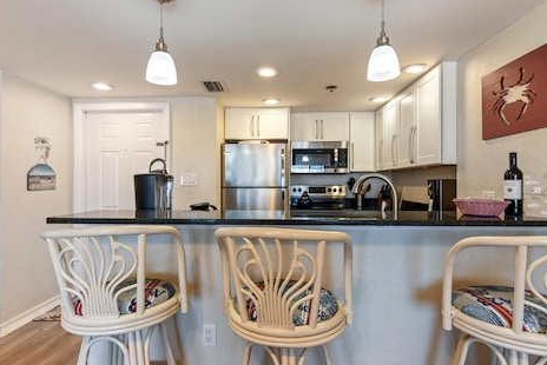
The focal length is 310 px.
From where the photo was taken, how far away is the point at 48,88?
9.32 feet

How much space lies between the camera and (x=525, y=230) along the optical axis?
136cm

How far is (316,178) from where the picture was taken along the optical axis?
13.3 ft

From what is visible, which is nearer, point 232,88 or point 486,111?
point 486,111

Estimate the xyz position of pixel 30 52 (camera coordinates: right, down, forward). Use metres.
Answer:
(-1.63, -0.87, 2.03)

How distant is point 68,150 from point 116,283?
2.70 m

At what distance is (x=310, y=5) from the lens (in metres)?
1.49

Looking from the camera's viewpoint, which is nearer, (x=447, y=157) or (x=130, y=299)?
(x=130, y=299)

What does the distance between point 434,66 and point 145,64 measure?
214 centimetres

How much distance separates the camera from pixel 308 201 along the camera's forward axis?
383cm

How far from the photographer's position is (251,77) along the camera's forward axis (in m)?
2.51

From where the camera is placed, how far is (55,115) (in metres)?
2.95

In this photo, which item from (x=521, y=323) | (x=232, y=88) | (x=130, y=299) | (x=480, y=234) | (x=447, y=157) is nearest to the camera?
(x=521, y=323)

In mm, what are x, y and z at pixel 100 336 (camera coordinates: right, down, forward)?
(-610, 542, 1070)

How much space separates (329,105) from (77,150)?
273 cm

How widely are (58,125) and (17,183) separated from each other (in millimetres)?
739

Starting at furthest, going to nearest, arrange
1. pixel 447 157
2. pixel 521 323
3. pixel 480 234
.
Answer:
pixel 447 157, pixel 480 234, pixel 521 323

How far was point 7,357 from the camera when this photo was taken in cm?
204

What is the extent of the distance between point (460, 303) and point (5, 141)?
316 centimetres

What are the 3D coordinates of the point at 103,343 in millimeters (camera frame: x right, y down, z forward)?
(-819, 772, 1456)

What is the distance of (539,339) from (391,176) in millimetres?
3154

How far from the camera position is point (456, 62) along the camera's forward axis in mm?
2192

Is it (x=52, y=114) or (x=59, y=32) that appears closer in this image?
(x=59, y=32)
